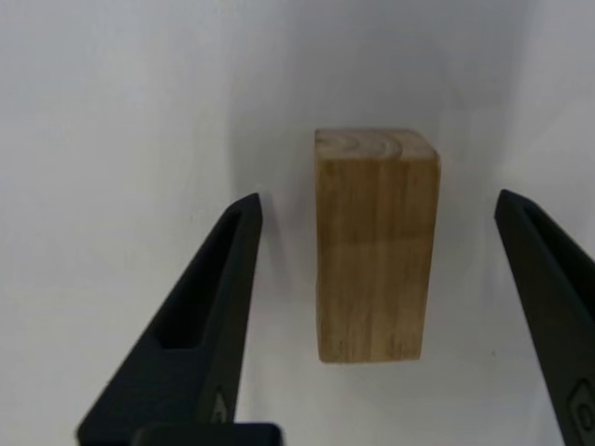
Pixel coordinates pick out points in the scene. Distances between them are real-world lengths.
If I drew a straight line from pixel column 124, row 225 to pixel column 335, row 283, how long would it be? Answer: 6.7 centimetres
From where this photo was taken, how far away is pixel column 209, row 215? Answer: 13.3 centimetres
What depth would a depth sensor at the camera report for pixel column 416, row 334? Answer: 11.5 centimetres
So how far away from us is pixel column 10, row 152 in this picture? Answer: 12.8 centimetres
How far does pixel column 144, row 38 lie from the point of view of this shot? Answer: 11.4 centimetres
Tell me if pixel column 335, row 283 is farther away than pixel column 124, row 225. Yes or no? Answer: No
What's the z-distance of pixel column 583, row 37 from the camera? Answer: 10.8 centimetres
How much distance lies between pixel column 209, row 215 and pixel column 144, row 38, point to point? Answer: 4.8 centimetres
